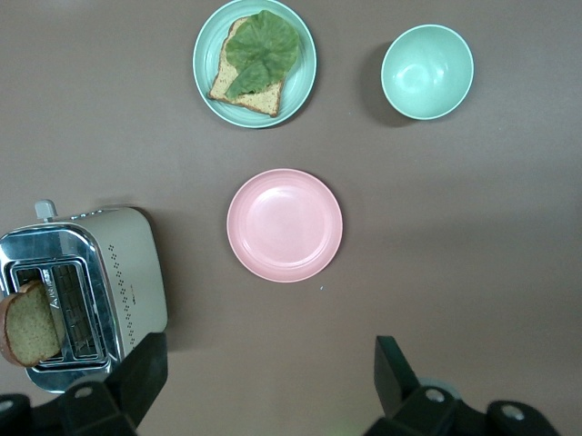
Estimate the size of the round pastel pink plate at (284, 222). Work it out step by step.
Real size: about 20.0 cm
Edge pixels: (227, 225), (342, 225)
Apparent size = 342 - 227 = 115 px
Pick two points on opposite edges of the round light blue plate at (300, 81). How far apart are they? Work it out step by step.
Real size: about 19.9 cm
Edge pixels: (193, 64), (316, 64)
Apparent size = 316 - 193 = 123 px
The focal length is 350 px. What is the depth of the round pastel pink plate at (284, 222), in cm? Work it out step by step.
Depth = focal length * real size / apparent size = 350 * 20.0 / 115 = 60.9 cm
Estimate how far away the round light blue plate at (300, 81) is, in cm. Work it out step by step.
Depth = focal length * real size / apparent size = 350 * 19.9 / 123 = 56.6 cm
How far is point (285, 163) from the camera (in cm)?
61.0
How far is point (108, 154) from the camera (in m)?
0.624
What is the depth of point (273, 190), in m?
0.614
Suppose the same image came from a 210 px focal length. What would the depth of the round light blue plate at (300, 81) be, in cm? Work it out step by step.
Depth = focal length * real size / apparent size = 210 * 19.9 / 123 = 34.0 cm
